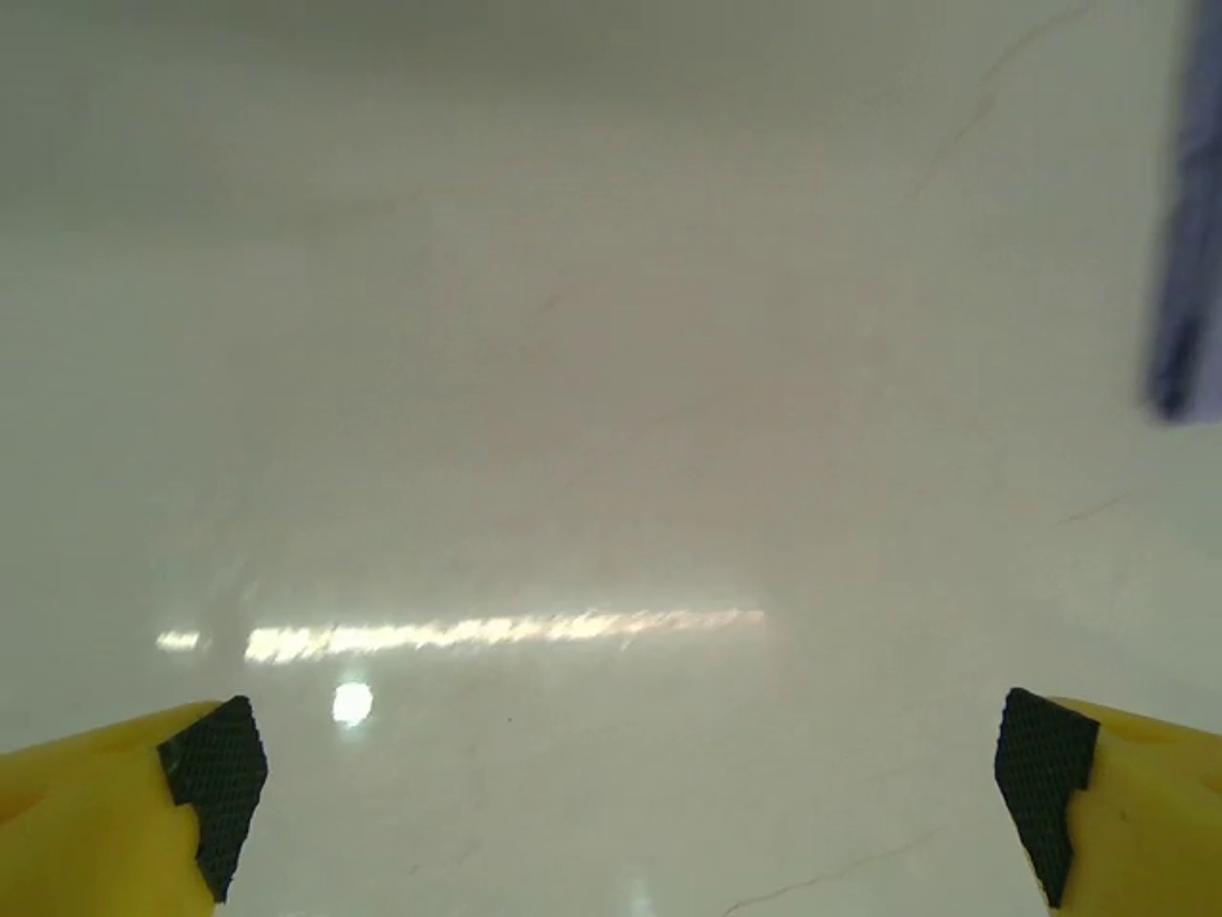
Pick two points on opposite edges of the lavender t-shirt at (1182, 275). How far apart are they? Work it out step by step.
Physical size ≈ 12.0 cm
Edge pixels: (1182, 73), (1182, 423)
Apparent size = 423 − 73 = 350 px
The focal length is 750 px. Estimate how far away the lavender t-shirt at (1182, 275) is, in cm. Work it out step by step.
Distance = focal length × physical size ÷ apparent size = 750 × 12.0 ÷ 350 = 25.7 cm
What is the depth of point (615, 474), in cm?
21.6
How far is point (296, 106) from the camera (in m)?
0.169
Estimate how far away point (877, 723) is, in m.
0.273
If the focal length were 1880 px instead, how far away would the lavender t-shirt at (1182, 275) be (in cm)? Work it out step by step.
Distance = focal length × physical size ÷ apparent size = 1880 × 12.0 ÷ 350 = 64.5 cm
